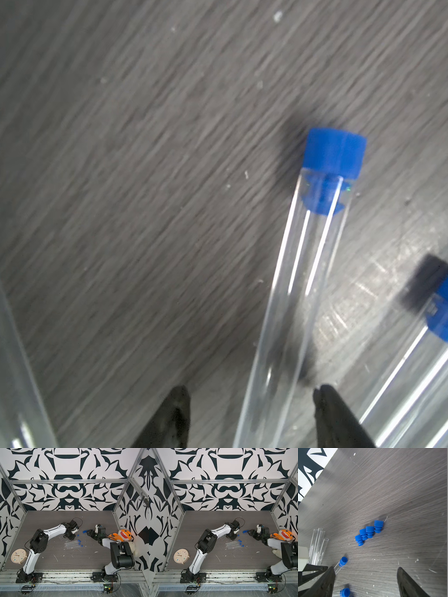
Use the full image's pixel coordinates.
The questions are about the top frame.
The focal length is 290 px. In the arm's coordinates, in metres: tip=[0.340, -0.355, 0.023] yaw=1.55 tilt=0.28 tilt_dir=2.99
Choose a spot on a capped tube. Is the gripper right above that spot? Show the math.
Capped tube: at (291, 295)
Going straight down, the gripper lands at: (241, 393)
Gap right in the image ≈ 0.016 m
Gap up in the image ≈ 0.034 m
Image right, in the arm's axes = (cos(yaw), sin(yaw)) = (cos(1.55), sin(1.55)) = (0.021, 1.000)
Image up, in the arm's axes = (-sin(yaw), cos(yaw)) = (-1.000, 0.021)
Move = gap right × image right + gap up × image up = 0.016 × (0.021, 1.000) + 0.034 × (-1.000, 0.021) = (-0.034, 0.017) m
New position = tip + move = (0.340, -0.355) + (-0.034, 0.017) = (0.306, -0.338) m
Length of the move = √((-0.034)² + 0.017²) = 0.038 m
Lined up (within 0.02 m)? 0.038 ≥ 0.02, so no
